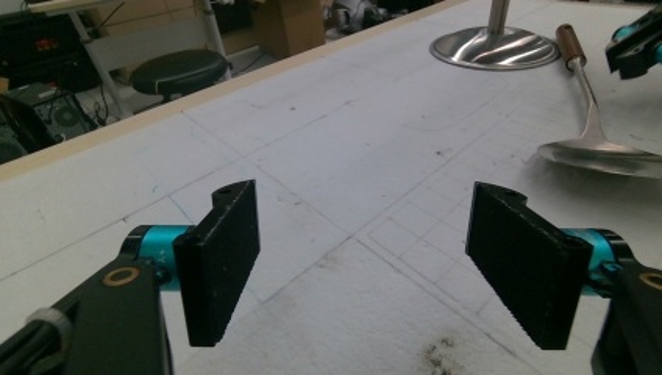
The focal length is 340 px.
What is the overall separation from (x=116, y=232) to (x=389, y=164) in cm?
19.2

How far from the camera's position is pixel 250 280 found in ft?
0.595

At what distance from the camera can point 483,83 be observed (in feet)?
1.128

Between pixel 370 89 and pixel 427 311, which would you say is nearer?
pixel 427 311

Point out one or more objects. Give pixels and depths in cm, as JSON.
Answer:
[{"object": "spatula", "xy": [600, 153], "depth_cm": 19.9}]

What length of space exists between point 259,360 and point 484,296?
4.29 inches

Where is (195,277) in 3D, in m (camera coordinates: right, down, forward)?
(-0.028, 0.019, 0.071)

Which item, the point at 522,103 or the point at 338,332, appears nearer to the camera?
the point at 338,332

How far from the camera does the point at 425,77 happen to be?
0.368m

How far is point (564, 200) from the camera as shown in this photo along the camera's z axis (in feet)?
0.678

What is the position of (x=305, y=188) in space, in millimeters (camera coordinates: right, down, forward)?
(-17, 1, 239)

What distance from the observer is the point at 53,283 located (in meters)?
0.191

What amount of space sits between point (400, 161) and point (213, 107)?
0.708 feet

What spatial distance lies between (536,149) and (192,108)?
1.066 ft

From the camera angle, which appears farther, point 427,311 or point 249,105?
point 249,105

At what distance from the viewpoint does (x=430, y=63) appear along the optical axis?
399 millimetres

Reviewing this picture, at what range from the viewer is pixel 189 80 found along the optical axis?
41.04 inches

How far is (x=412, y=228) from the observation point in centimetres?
20.0
